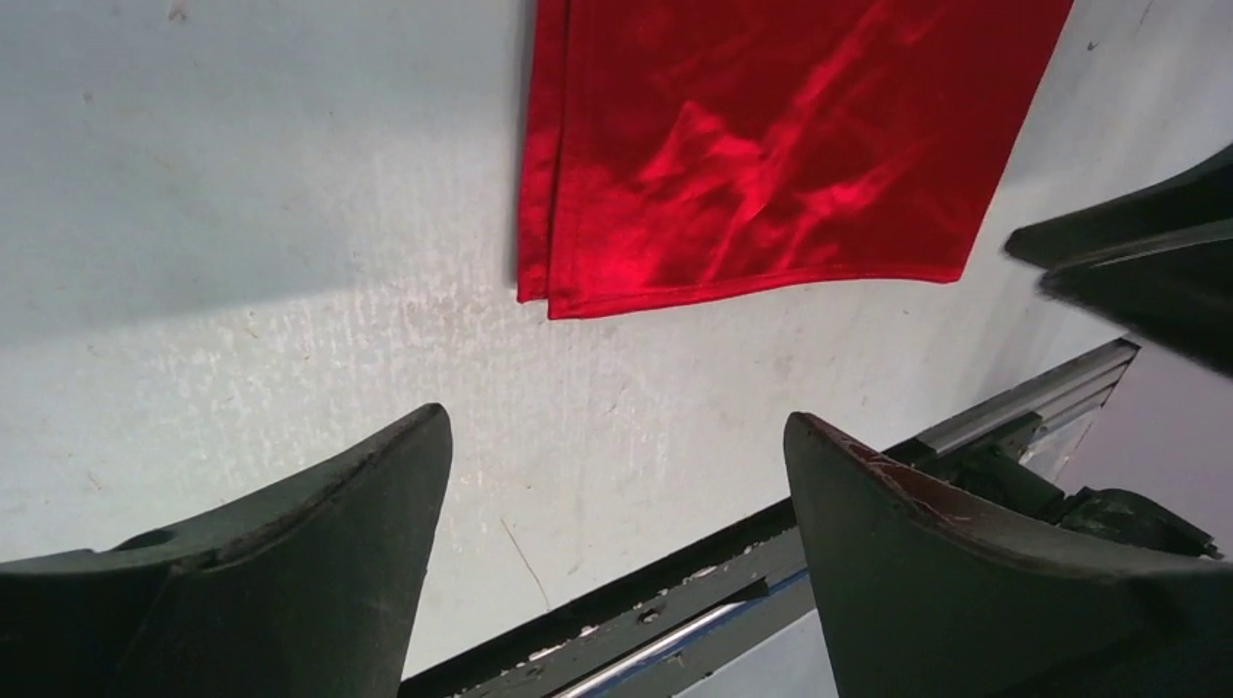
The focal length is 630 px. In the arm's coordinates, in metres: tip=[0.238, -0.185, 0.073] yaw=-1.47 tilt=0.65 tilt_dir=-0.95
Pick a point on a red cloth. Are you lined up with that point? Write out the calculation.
Red cloth: pixel (772, 137)
Where the gripper would land if it went straight down: (497, 312)
Error right in the image ≈ 0.108 m
Error up in the image ≈ 0.040 m
Image right, in the arm's axes = (cos(yaw), sin(yaw)) = (cos(-1.47), sin(-1.47)) = (0.101, -0.995)
Image up, in the arm's axes = (-sin(yaw), cos(yaw)) = (0.995, 0.101)
Move = error right × image right + error up × image up = 0.108 × (0.101, -0.995) + 0.040 × (0.995, 0.101) = (0.051, -0.103) m
New position = tip + move = (0.238, -0.185) + (0.051, -0.103) = (0.289, -0.288) m
Distance to move = √(0.051² + (-0.103)²) = 0.115 m
Lined up (within 0.02 m)? 0.115 ≥ 0.02, so no
